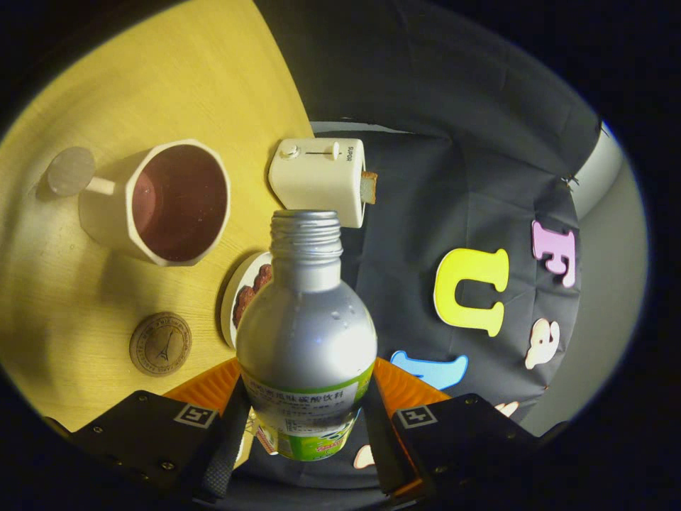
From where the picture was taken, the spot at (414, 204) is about 72.0 cm away.
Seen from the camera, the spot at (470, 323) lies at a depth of 61.5 cm.
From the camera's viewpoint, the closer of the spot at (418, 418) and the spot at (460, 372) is the spot at (418, 418).
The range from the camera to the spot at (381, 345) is 61.2 cm.
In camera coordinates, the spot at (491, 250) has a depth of 67.2 cm.
